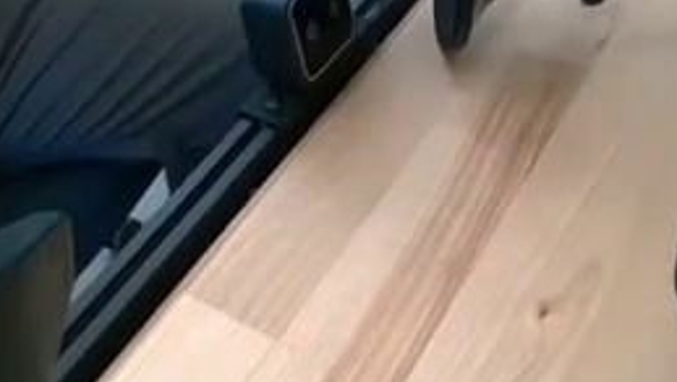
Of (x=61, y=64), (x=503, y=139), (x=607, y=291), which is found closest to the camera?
(x=607, y=291)

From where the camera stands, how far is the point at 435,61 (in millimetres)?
394

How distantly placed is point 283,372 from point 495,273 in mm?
84

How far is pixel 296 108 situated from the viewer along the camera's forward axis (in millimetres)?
373

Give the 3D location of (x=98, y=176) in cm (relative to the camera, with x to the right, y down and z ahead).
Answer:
(-20.6, -1.3, 72.3)

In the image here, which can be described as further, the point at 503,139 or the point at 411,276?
the point at 503,139

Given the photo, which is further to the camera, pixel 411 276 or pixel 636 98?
pixel 636 98

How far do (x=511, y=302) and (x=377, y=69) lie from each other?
13.8 centimetres

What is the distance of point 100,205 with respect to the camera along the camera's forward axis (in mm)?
703

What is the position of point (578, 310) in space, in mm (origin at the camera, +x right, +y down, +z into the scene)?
(82, 40, 299)

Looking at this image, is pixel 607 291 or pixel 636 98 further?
pixel 636 98

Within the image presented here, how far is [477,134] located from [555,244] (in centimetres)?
6.4

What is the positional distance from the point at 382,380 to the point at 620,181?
0.12 metres

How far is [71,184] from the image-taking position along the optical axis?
0.72 metres

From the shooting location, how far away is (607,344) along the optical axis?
290mm

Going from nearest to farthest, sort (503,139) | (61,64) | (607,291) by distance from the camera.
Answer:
1. (607,291)
2. (503,139)
3. (61,64)

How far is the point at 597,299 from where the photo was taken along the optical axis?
0.990 feet

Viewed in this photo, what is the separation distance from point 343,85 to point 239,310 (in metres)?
0.12

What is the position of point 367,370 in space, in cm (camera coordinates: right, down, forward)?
(0.9, 6.0, 29.5)

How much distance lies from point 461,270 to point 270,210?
0.267ft

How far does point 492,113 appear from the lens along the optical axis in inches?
14.40

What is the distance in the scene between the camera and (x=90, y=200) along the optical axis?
0.71 metres

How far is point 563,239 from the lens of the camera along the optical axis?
1.048 feet
